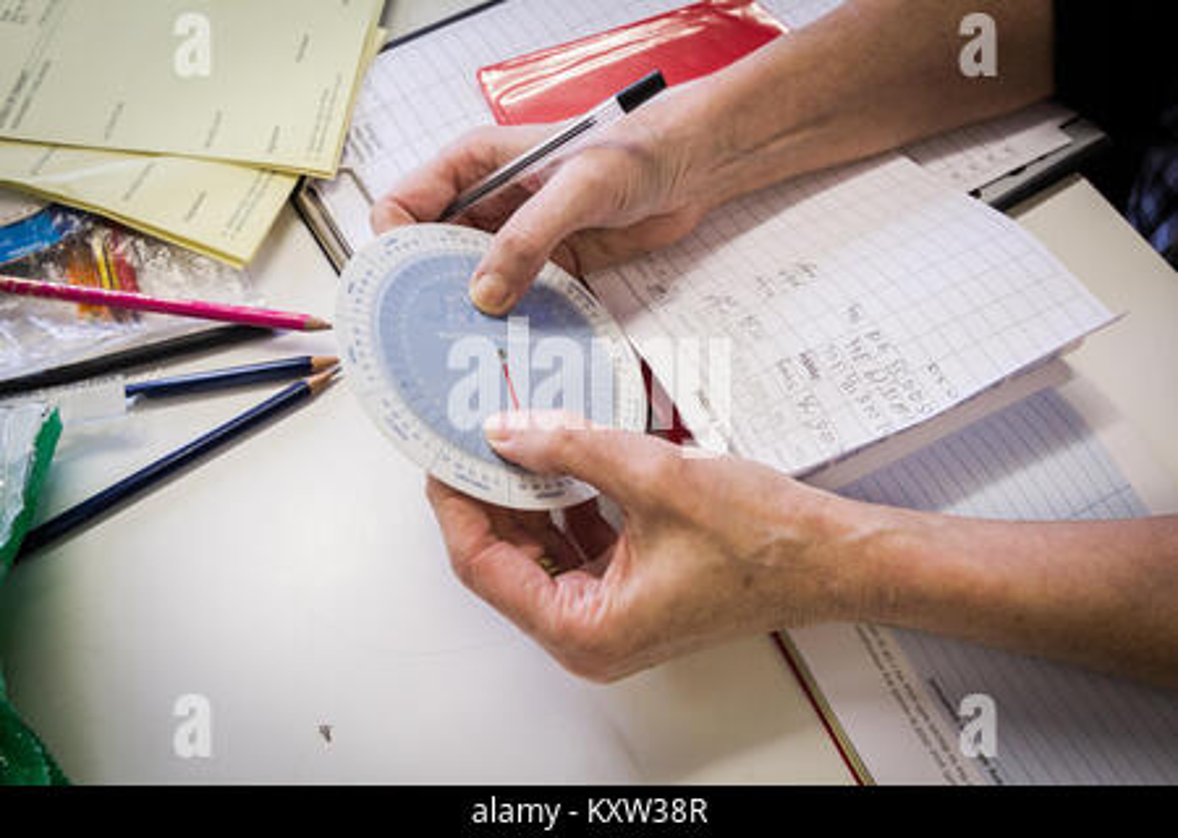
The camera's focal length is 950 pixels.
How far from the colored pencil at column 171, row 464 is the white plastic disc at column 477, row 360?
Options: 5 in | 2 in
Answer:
5 in
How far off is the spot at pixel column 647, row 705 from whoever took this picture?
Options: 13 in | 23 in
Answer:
13 in
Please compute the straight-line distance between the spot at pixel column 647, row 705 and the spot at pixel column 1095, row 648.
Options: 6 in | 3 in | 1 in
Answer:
6 in
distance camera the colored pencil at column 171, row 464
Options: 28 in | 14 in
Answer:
14 in
